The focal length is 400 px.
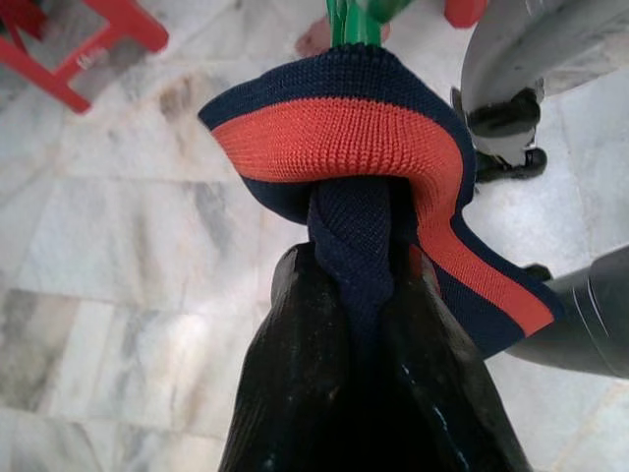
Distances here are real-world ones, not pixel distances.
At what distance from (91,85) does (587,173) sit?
118.6 cm

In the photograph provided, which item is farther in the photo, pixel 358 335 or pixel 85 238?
pixel 85 238

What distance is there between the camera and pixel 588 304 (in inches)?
10.22

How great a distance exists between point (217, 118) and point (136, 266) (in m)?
0.981

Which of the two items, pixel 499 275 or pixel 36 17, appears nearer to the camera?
pixel 499 275

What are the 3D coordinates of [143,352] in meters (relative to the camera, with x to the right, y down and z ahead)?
(-0.411, 0.279, 0.932)

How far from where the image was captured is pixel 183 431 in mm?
889

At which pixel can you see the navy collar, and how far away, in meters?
(334, 147), 0.065 meters

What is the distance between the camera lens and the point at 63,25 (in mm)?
1091

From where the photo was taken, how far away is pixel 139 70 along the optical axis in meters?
1.015

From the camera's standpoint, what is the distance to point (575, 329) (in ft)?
0.891

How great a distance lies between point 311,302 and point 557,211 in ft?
2.760

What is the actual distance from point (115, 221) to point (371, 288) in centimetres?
105.8

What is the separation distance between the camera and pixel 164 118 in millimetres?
982

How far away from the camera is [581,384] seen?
2.321 feet

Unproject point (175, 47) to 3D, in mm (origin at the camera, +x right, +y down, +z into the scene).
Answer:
(-360, -470, 996)

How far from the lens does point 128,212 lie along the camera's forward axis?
0.980 meters

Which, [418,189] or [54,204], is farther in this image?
[54,204]
